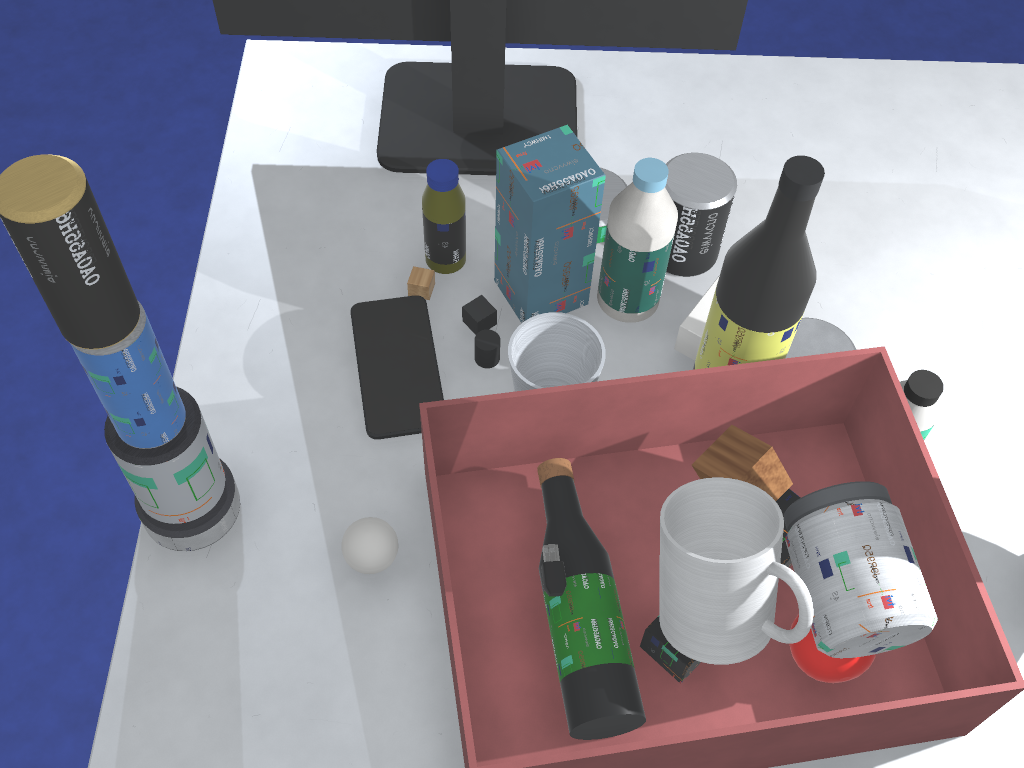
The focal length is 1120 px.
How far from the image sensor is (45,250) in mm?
658

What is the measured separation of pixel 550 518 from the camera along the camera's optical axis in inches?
37.44

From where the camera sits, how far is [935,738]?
2.927 feet

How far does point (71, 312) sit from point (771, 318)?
1.736 ft

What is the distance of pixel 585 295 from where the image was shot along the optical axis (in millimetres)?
1112

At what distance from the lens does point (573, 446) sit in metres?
1.010

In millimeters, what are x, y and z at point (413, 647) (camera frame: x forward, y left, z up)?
(930, 81, -218)

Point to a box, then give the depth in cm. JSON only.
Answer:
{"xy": [546, 223], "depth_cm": 98.7}

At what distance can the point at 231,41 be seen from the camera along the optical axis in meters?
2.550

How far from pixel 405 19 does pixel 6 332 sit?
1.292m

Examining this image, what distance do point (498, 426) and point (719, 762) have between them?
321 millimetres

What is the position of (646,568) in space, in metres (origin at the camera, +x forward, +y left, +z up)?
(0.970, -0.116, -0.159)

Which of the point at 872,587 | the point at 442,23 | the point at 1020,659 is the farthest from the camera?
the point at 442,23

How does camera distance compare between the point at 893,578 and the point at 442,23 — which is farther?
the point at 442,23

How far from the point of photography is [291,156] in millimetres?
1230

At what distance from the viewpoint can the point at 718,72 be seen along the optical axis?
132.1cm

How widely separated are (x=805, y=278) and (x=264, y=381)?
1.663 ft

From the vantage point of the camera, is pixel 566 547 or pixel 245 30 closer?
pixel 566 547
